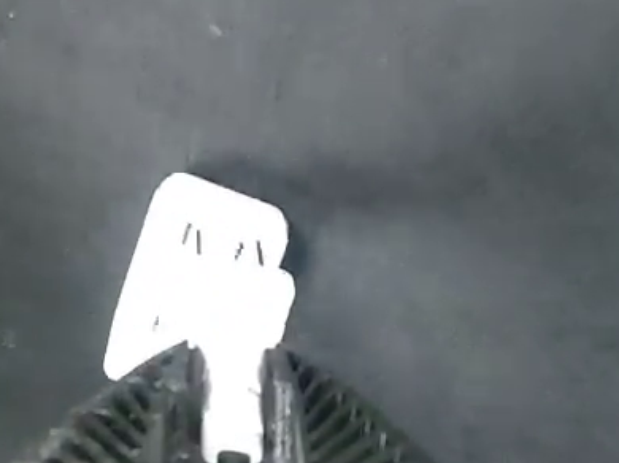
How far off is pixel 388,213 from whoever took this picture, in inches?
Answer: 6.8
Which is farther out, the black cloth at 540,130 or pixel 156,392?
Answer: black cloth at 540,130
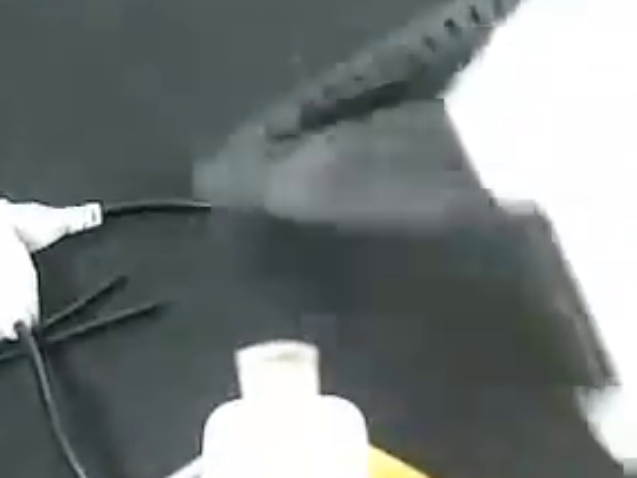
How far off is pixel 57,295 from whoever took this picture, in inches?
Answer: 15.0
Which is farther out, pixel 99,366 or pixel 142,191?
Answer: pixel 142,191
